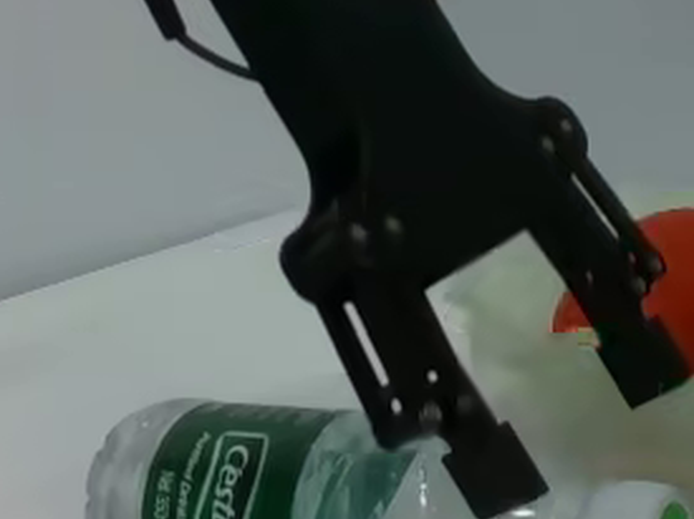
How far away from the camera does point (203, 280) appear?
33.92 inches

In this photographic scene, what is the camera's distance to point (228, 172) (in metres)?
0.979

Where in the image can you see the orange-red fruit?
[677, 285]

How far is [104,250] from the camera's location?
95.2cm

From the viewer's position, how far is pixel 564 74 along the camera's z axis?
0.841 metres

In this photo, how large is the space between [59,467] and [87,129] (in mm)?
360

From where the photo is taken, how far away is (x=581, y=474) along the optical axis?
1.649 ft

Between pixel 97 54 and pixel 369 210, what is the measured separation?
0.628 m

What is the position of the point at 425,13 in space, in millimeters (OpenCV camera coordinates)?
(17, -55, 339)

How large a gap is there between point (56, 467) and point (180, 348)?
0.135 metres

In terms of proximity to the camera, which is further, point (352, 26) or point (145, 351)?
point (145, 351)

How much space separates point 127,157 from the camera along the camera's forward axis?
37.31 inches

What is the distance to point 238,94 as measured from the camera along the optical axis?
3.190 ft

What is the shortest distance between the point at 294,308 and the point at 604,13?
0.225 m

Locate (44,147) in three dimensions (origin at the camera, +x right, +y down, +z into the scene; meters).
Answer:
(-0.182, -0.068, 0.924)

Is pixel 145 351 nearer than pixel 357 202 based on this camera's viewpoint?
No

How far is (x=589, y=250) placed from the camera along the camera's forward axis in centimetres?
35.2
